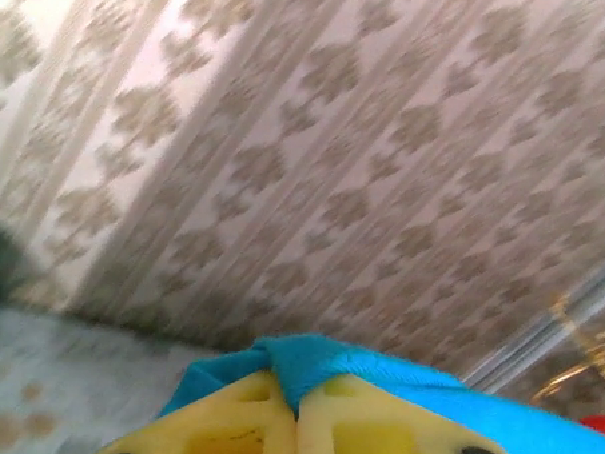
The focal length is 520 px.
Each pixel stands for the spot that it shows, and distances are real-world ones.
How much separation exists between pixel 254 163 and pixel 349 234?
0.613ft

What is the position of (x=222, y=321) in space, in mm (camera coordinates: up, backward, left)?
(-134, -749, 115)

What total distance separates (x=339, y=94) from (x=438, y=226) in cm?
28.3

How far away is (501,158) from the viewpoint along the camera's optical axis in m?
0.694

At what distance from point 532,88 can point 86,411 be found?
63.9 cm

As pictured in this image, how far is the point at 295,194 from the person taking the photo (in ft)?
2.078

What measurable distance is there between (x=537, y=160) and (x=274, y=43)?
423mm

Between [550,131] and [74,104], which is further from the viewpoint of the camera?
[550,131]

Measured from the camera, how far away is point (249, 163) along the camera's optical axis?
58.5cm

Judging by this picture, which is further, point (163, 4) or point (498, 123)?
point (498, 123)

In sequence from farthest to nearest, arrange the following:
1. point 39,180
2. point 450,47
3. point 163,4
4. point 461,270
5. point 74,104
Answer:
point 461,270
point 450,47
point 39,180
point 74,104
point 163,4

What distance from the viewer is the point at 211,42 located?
0.480 m

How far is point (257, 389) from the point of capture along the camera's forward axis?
8.3 cm

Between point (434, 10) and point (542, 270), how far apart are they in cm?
55.1

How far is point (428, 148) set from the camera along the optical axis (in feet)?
2.122

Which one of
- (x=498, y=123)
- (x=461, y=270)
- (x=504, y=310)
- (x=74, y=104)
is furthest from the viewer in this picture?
(x=504, y=310)

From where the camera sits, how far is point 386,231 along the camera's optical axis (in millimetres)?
724

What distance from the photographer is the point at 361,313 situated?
32.73 inches

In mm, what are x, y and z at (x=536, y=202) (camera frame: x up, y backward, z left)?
(37, -775, -345)

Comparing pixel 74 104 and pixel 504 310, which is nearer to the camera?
pixel 74 104

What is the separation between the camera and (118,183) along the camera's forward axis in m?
0.552

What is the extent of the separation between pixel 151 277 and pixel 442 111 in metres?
0.410

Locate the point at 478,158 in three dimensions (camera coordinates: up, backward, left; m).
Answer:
(0.090, -0.682, -0.230)
